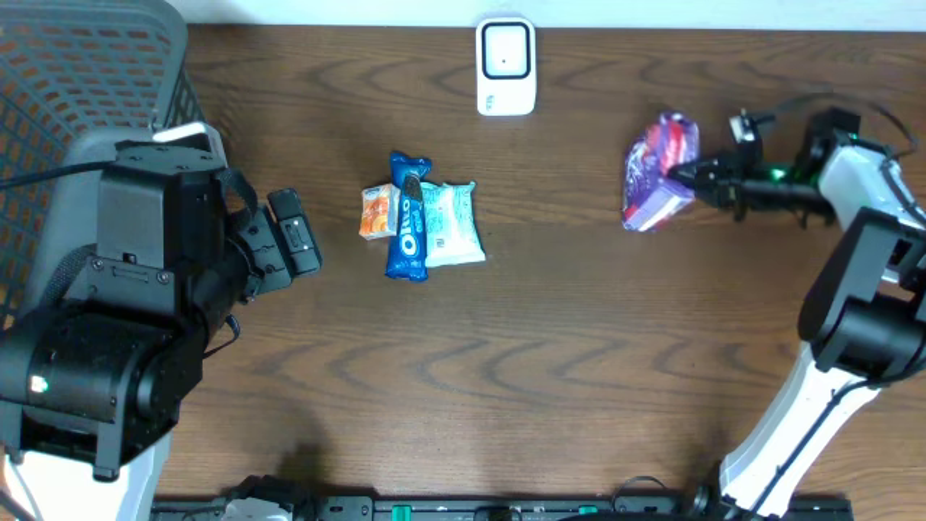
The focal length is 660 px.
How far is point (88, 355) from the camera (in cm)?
31.6
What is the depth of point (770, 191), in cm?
81.3
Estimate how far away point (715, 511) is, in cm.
68.4
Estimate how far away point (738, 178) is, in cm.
80.4
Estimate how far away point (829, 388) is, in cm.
58.1
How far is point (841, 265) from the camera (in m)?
0.56
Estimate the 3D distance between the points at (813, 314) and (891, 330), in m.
0.06
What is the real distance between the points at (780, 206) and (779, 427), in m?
0.32
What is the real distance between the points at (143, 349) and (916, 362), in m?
0.57
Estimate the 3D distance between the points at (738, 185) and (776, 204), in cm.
5.5
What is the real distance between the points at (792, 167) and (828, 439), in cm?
35.3
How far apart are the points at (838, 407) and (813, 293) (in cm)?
10.3
